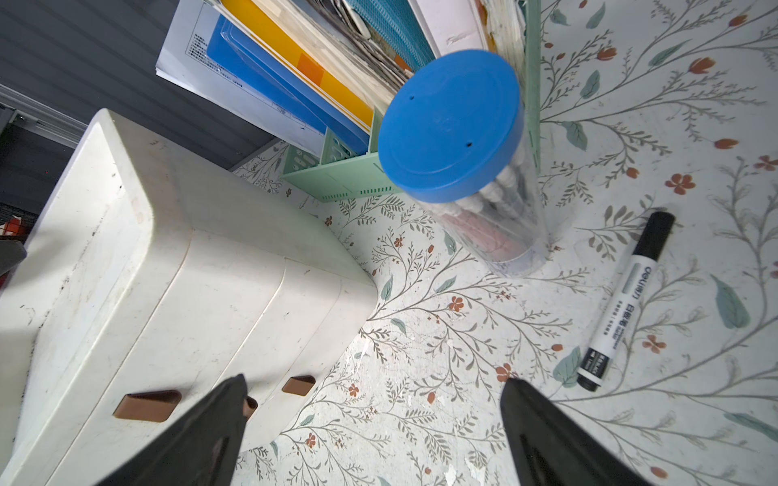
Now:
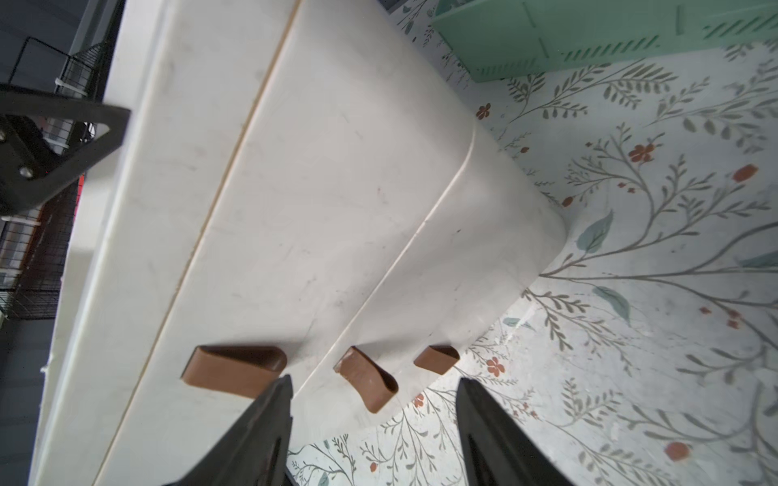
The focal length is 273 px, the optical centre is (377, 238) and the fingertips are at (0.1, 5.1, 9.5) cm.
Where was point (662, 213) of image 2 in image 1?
[409, 272]
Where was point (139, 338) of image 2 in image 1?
[94, 393]
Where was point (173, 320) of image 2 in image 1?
[114, 382]
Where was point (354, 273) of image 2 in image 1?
[223, 344]
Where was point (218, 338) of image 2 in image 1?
[139, 388]
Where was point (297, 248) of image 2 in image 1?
[187, 337]
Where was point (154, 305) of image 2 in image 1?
[106, 375]
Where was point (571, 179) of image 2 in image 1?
[373, 259]
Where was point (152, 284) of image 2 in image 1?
[108, 365]
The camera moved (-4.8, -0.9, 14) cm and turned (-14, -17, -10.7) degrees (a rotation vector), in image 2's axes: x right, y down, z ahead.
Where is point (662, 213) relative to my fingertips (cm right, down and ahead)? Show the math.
Same point in image 1: (409, 272)
Lens distortion: small
With the camera's turn undone = (409, 272) rotated by (14, 17, 10.7) degrees = (495, 219)
Disparity in x = 495 - 662 = -167 px
Pixels from centre = 495 - 377 = 118 px
Depth = (focal length · move right - pixels from centre · move ahead) / disparity = (273 · (-4.8) - 118 · 14) / (-167) = (-1310.4 - 1652) / (-167) = -2962.4 / (-167) = 17.7 cm
Right of the camera ≈ 18.6 cm
Down from the camera ≈ -1.5 cm
Offset = (right, down, depth) - fingertips = (18.6, -1.5, 17.7) - (0.1, 5.1, 9.5) = (18.5, -6.6, 8.2) cm
Is that point where the fingertips would close? no
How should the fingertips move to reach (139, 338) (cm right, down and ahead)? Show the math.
Same point in image 1: (94, 393)
Lens distortion: small
With the camera's turn undone = (94, 393) rotated by (14, 17, 10.7) degrees = (226, 260)
Disparity in x = 226 - 139 = 87 px
Pixels from centre = 226 - 377 = -151 px
Depth = (focal length · move right - pixels from centre · move ahead) / disparity = (273 · (-4.8) - (-151) · 14) / 87 = (-1310.4 - (-2114)) / 87 = 803.6 / 87 = 9.2 cm
Right of the camera ≈ -8.0 cm
Down from the camera ≈ 3.2 cm
Offset = (right, down, depth) - fingertips = (-8.0, 3.2, 9.2) - (0.1, 5.1, 9.5) = (-8.1, -1.9, -0.3) cm
Is that point where the fingertips would close? no
